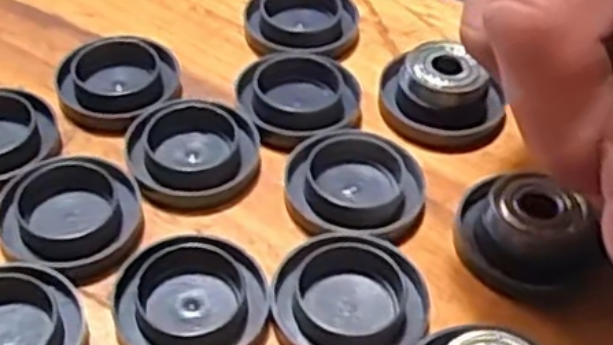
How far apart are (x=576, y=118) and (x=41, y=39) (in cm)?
16.1

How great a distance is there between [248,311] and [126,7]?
11.9 cm

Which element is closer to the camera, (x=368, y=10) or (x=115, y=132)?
(x=115, y=132)

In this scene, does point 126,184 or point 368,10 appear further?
point 368,10

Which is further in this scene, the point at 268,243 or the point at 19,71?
the point at 19,71

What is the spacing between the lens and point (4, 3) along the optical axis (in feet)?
0.85

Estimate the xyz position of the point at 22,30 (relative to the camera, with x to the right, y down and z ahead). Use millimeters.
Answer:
(-84, -42, 250)

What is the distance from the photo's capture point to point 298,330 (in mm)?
184

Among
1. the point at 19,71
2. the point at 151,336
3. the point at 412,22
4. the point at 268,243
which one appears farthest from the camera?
the point at 412,22

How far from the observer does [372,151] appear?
0.21 metres

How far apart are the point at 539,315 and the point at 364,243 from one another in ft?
0.13

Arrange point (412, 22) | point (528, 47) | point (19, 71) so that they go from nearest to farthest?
point (528, 47)
point (19, 71)
point (412, 22)

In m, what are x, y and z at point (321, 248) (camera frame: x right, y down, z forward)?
(0.003, 0.017, 0.193)

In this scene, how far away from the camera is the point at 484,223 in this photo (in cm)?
20.3

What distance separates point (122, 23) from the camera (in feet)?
0.84

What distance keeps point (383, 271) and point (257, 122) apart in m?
0.05

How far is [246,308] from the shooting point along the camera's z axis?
0.19 meters

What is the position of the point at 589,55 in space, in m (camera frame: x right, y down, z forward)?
(0.045, -0.019, 0.144)

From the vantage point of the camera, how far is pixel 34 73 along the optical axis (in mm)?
238

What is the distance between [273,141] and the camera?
0.22 metres

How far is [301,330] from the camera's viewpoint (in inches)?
7.25

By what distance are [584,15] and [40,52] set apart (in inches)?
6.24

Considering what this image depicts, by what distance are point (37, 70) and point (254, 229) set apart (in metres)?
0.08
